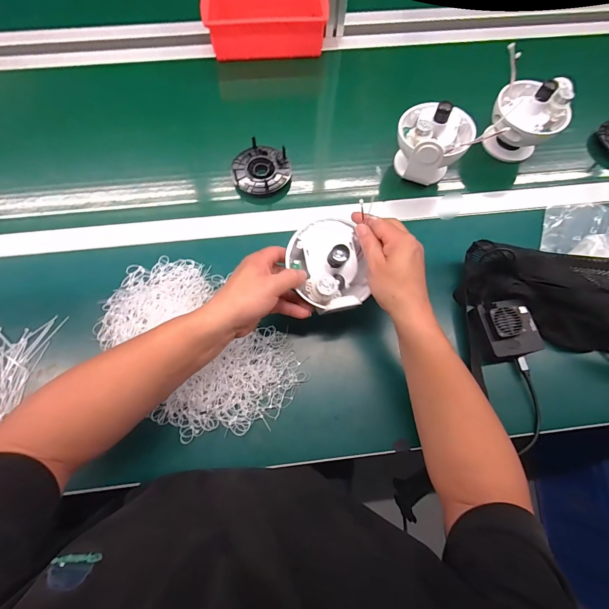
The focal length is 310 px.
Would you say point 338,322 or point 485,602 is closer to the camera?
point 485,602

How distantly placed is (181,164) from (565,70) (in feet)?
3.446

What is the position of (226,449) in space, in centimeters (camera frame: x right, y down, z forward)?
(-10.2, 18.9, 40.5)

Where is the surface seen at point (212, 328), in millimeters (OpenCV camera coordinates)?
(-96, 25, 324)

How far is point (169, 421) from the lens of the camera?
16.22 inches

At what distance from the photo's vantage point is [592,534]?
82.6 cm

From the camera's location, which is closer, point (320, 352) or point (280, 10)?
point (320, 352)

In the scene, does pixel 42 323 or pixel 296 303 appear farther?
pixel 42 323

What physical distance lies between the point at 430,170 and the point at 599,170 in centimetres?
33.6

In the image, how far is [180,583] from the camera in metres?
0.209

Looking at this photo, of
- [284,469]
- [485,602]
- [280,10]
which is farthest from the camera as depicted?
[280,10]

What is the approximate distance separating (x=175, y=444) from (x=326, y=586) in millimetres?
261

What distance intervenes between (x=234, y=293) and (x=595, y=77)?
31.31 inches

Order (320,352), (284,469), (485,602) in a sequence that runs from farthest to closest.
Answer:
(320,352) > (284,469) > (485,602)

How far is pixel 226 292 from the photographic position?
13.34 inches

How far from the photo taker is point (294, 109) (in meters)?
0.889

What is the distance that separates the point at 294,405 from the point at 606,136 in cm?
73.3

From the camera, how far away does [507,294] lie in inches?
17.43

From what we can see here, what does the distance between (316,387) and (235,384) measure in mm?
110

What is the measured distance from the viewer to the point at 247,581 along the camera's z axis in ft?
0.704

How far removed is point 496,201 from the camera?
56.4 centimetres

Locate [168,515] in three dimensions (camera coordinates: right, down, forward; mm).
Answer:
(-121, 189, 279)

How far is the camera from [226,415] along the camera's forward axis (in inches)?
16.17
